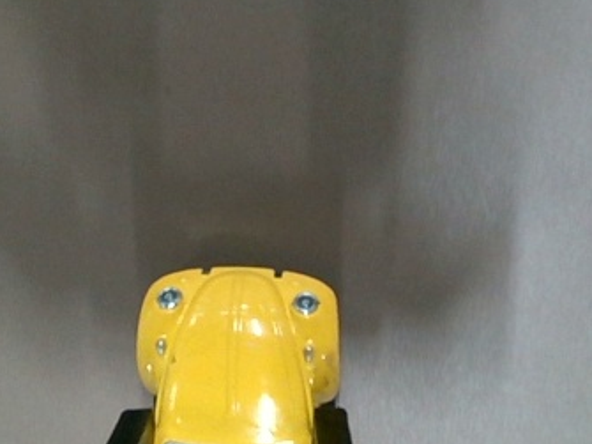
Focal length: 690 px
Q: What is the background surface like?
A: It is a plain, smooth grey surface with soft, darker shadows on it.
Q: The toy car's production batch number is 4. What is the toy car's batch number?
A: 4
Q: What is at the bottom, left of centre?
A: A yellow toy car
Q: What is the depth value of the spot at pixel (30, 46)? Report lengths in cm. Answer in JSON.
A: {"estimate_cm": 15.9}
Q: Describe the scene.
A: A shiny yellow toy car, shaped like a Beetle, is at the bottom of the view, partly cut off by the edge. Dark gripper parts show on either side of it. The rest is a plain grey surface with soft shadows.
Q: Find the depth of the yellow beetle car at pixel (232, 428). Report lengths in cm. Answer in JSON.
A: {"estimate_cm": 14.1}
